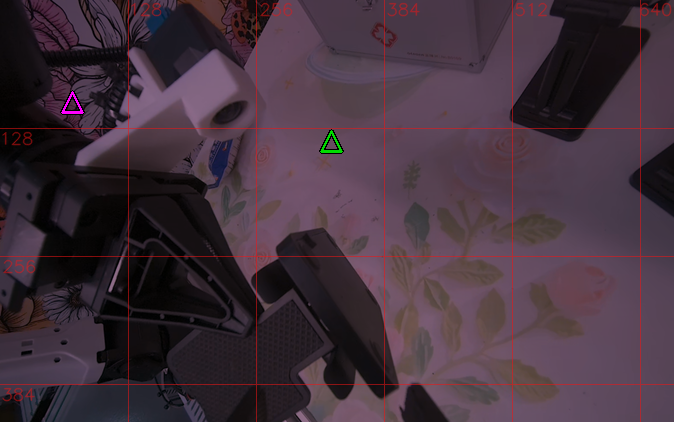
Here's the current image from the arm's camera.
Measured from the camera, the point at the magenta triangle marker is 49.2 centimeters away.
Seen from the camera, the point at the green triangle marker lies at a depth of 45.1 centimeters.
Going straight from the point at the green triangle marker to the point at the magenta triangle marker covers 44.5 centimeters.
